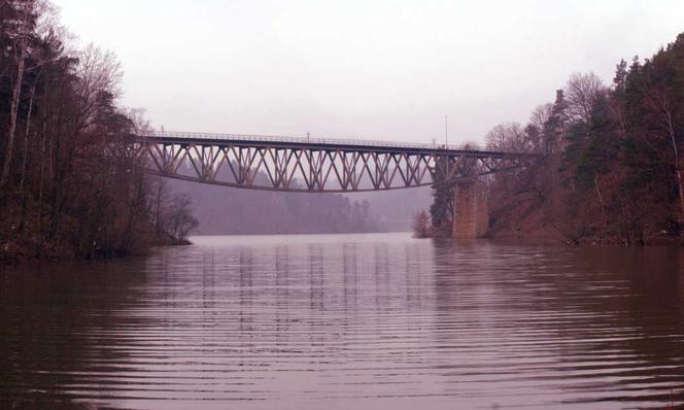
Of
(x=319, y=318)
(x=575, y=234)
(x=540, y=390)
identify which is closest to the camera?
(x=540, y=390)

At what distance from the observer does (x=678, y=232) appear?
191ft

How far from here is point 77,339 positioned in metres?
13.7

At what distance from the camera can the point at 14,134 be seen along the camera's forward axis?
4694 cm

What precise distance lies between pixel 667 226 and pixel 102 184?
1539 inches

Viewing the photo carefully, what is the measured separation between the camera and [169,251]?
218ft

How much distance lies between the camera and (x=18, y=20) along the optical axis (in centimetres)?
4572

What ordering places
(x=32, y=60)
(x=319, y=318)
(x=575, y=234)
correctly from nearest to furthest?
(x=319, y=318), (x=32, y=60), (x=575, y=234)

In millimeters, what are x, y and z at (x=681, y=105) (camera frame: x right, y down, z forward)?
(22523, -6596, 53469)

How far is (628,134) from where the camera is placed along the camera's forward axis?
198ft

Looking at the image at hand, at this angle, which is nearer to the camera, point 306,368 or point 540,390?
point 540,390

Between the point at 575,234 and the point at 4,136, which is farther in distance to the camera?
the point at 575,234

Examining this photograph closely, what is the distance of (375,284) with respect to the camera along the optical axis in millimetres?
26312

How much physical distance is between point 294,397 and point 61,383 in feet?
9.91

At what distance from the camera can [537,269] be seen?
3375 centimetres

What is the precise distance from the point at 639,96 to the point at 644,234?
402 inches

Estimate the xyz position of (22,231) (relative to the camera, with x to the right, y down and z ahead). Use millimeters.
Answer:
(-17478, 1435, 44031)

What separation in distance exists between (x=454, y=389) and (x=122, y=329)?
25.5ft

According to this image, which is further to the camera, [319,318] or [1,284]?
[1,284]

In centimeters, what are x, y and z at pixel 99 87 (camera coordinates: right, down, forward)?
(-1509, -734, 5012)

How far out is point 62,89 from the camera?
46906 mm

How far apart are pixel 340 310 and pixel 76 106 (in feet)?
114

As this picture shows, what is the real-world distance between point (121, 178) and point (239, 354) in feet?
134
